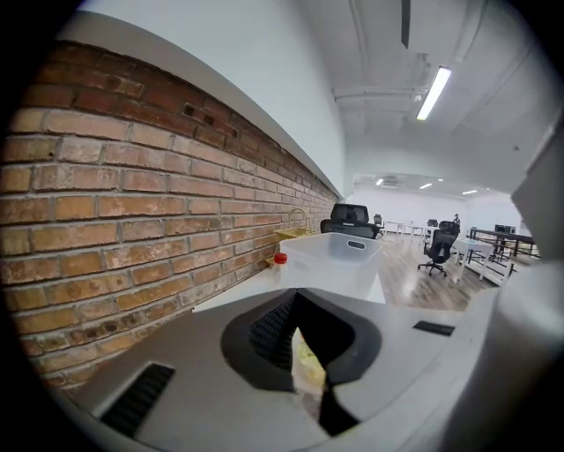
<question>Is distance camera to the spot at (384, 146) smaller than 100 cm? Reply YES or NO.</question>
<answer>NO</answer>
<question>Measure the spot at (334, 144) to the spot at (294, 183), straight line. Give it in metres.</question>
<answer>1.024 m</answer>
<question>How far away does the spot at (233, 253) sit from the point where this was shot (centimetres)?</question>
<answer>49.7 cm</answer>
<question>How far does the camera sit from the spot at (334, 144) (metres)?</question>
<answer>1.457 m</answer>
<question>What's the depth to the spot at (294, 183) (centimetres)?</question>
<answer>91.7 cm</answer>
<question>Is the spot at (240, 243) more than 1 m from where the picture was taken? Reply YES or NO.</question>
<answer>NO</answer>
